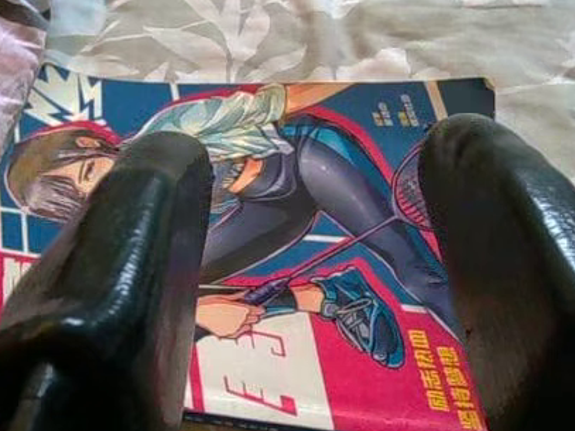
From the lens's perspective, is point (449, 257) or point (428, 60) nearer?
point (449, 257)

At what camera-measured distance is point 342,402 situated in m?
0.18

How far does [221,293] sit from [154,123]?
0.300 ft

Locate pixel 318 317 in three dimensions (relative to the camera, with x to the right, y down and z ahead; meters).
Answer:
(0.011, 0.036, 0.197)

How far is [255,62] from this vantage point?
0.29 m

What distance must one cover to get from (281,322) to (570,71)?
0.19m

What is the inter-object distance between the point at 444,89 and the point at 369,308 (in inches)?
3.97

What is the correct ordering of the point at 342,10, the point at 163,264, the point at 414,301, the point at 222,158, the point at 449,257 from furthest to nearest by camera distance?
the point at 342,10, the point at 222,158, the point at 414,301, the point at 449,257, the point at 163,264

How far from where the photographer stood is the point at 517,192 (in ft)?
0.22

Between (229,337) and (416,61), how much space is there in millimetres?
169

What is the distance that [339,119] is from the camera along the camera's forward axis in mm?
241

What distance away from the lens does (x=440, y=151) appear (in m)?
0.10

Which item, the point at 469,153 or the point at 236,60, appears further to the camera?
the point at 236,60

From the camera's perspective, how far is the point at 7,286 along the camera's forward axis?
0.711 ft

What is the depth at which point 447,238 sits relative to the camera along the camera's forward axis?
9.4 centimetres

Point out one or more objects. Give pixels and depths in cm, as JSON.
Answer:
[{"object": "magazine", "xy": [283, 277], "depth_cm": 20.7}]

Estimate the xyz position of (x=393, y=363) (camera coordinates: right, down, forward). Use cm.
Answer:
(3.5, 5.0, 18.6)

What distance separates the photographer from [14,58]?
11.23 inches
